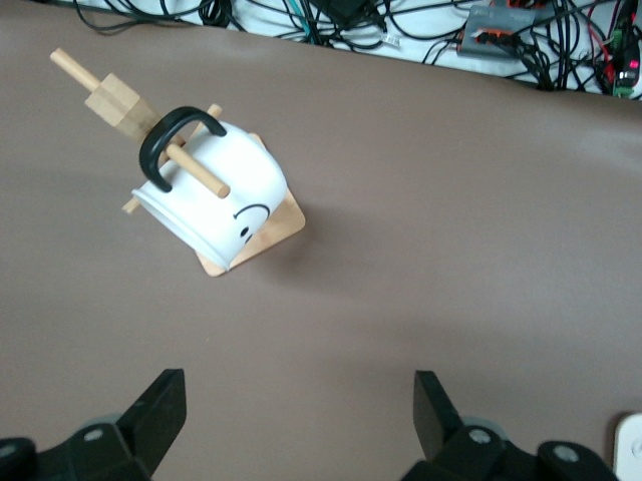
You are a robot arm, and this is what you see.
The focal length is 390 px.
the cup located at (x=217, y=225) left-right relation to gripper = Left
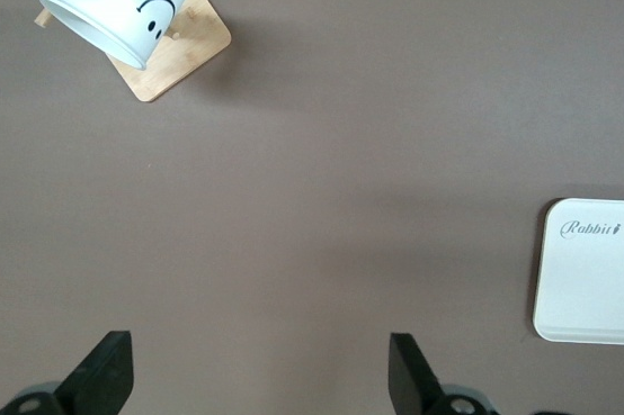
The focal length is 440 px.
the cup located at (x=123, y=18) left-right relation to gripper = Left
